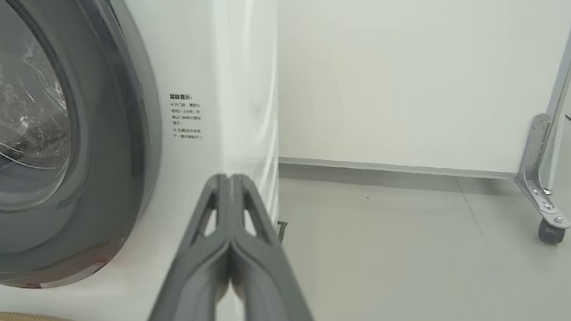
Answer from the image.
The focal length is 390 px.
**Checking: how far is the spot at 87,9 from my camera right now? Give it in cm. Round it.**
27

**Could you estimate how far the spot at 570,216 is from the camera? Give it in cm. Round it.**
95

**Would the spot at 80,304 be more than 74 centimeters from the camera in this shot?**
Nope

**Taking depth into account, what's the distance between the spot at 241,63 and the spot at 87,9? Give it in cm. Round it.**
16

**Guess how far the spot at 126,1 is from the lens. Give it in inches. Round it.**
12

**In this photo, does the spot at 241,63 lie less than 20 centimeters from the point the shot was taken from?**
Nope

